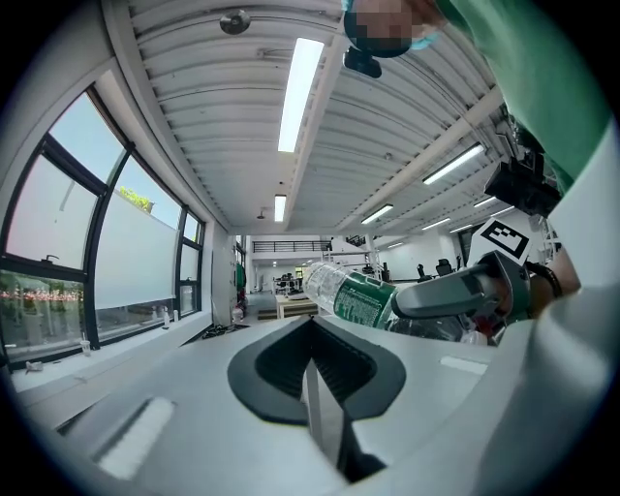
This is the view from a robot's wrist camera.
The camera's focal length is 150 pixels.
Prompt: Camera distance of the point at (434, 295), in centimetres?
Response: 9 centimeters

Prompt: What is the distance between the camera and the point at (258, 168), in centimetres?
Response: 222 centimeters

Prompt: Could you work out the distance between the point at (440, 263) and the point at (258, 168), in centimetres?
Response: 465 centimeters

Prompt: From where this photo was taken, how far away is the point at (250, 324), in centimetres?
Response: 323 centimeters

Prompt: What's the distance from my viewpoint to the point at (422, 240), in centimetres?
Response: 483 centimeters

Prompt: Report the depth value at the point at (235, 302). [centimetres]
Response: 350 centimeters

